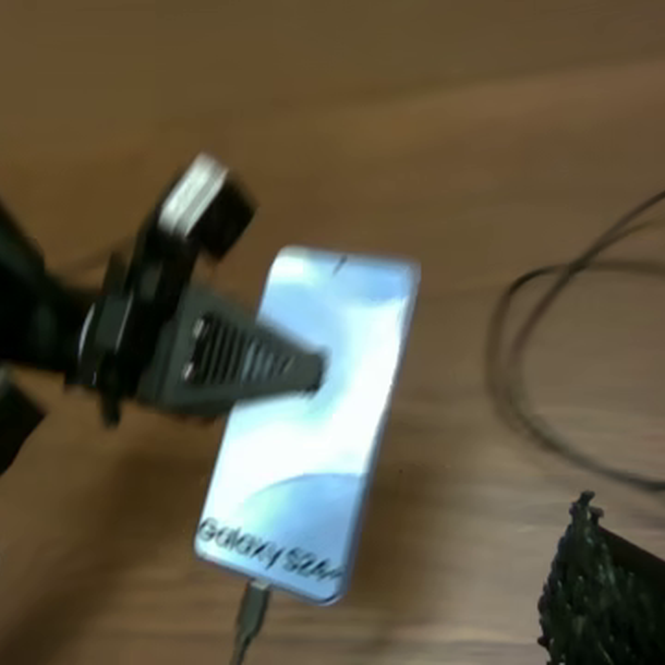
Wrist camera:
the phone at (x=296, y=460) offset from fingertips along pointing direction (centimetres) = 16
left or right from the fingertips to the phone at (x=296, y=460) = right
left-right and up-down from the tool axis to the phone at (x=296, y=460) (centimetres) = right by 1; down by 10
